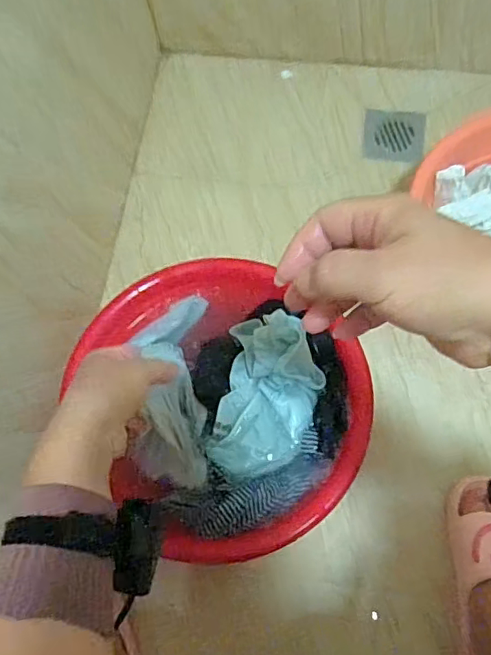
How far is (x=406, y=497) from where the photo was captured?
0.67 meters

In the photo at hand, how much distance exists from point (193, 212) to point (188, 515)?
49.2cm

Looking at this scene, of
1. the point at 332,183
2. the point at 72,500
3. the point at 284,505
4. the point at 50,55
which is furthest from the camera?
the point at 332,183

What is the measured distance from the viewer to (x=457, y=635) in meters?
0.58

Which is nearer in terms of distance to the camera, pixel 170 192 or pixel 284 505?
pixel 284 505

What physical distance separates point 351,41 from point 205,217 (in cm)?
37.9

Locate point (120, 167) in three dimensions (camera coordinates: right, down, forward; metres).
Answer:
(-0.192, -0.243, 0.895)

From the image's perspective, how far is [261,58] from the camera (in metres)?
1.01

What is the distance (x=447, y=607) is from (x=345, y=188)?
62.1 centimetres

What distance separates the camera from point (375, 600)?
2.108 feet

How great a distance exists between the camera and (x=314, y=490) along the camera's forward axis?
0.62 m

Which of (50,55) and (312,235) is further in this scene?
(50,55)

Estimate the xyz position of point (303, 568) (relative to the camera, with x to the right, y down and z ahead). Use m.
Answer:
(0.077, 0.317, 0.684)

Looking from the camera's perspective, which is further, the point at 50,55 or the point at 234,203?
the point at 234,203

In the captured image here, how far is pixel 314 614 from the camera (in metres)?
0.66

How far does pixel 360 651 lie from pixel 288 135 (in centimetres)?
76.6

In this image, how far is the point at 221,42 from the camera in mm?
1006

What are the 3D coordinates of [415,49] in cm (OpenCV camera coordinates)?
(28.0, -44.7, 94.3)

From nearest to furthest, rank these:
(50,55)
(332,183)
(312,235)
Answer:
(312,235) < (50,55) < (332,183)

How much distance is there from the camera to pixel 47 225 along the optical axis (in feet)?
2.29

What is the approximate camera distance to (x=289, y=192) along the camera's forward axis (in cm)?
89.5

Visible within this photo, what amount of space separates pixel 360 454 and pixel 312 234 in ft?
1.25

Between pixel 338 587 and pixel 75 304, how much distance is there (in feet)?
1.70
